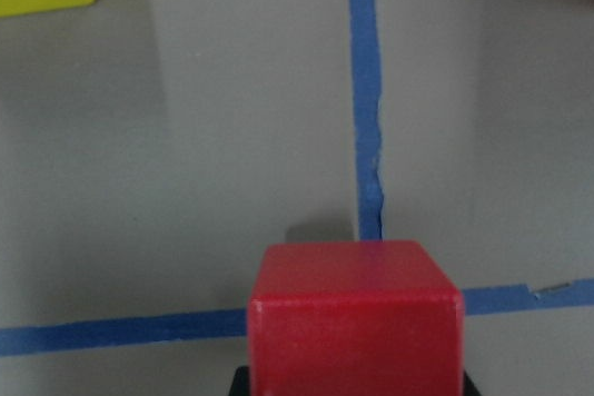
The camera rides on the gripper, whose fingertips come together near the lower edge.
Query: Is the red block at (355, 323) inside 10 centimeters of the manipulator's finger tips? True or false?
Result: True.
